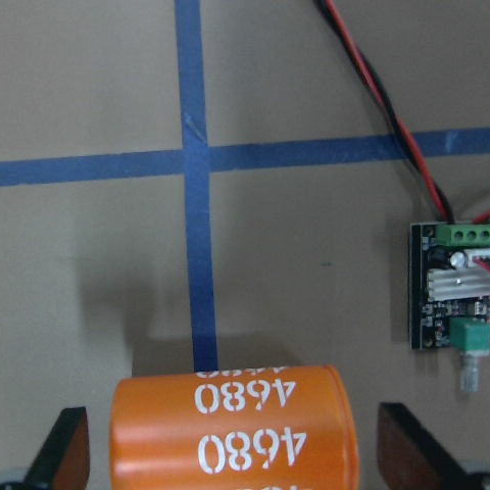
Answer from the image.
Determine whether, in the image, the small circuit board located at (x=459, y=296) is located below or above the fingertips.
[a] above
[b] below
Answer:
[a] above
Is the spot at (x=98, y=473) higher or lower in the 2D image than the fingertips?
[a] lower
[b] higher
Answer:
[a] lower
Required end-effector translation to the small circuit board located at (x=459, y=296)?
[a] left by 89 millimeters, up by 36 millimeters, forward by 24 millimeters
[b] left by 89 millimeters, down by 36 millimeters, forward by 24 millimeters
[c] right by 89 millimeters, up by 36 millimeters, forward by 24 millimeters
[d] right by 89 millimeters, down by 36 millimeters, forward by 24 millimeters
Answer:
[c] right by 89 millimeters, up by 36 millimeters, forward by 24 millimeters
